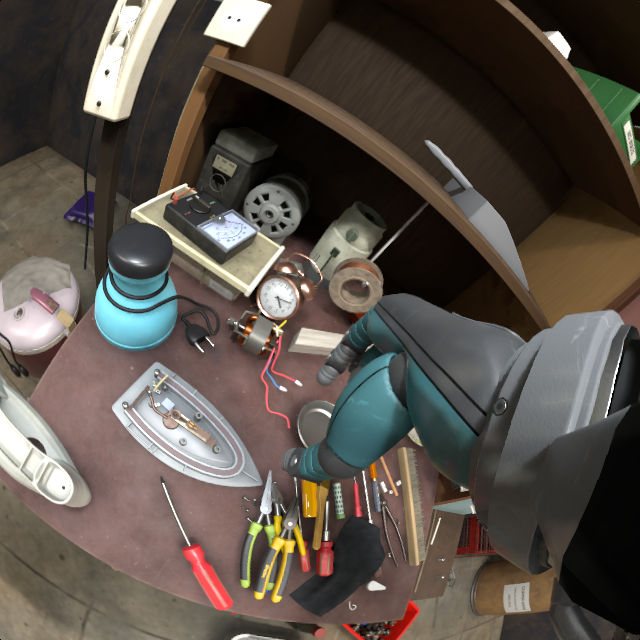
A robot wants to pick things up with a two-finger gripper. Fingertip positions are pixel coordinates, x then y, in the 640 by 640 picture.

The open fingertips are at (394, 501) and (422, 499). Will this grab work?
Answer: Yes

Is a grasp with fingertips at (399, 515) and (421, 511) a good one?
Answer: Yes

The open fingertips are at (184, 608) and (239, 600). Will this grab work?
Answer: No

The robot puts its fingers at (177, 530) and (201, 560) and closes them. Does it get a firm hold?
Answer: No

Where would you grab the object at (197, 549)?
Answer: [[171, 551], [206, 539]]

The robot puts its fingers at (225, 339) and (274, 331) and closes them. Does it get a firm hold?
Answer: Yes

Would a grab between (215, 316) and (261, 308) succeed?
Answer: No

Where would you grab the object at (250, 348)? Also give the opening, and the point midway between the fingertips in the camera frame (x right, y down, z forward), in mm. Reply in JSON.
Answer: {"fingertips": [[227, 344], [274, 331]], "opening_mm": 87, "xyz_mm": [-103, 27, 405]}

